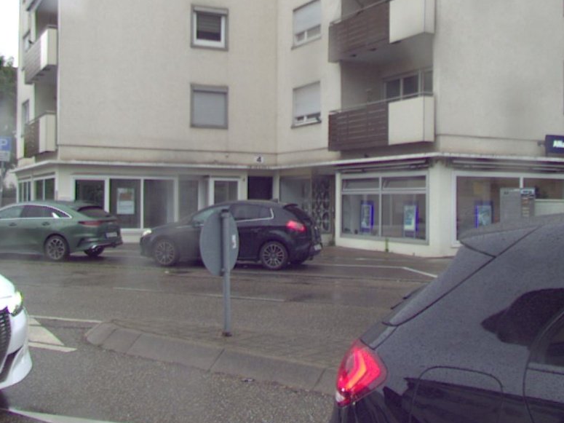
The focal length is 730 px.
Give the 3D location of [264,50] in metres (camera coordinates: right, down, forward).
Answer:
(-0.66, -5.79, 26.71)

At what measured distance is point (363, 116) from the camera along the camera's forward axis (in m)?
23.3

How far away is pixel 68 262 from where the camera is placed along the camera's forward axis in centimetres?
1745

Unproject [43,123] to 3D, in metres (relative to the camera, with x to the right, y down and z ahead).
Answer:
(-7.89, -2.83, 23.57)

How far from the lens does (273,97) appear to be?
2689cm

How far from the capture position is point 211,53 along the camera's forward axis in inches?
1010

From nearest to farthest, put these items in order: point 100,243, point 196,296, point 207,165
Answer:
point 196,296, point 100,243, point 207,165

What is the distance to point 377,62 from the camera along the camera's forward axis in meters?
23.1

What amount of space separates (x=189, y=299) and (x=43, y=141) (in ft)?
48.6

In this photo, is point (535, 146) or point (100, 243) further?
point (535, 146)

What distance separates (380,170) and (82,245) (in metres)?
8.91

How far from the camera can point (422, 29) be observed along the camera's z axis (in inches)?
746

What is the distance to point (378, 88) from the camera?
77.9ft

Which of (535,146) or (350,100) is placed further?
(350,100)

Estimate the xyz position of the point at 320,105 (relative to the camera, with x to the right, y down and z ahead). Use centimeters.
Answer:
(127, -343, 2414)

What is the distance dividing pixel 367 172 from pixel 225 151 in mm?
6279

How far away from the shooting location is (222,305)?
10.2 metres

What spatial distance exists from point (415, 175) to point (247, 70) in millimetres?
9125

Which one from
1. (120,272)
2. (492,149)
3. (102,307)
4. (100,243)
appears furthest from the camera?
(492,149)

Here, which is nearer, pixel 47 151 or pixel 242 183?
pixel 47 151

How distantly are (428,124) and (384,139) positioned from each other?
5.94 feet

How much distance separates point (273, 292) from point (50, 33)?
48.9 ft

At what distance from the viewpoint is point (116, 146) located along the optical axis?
947 inches
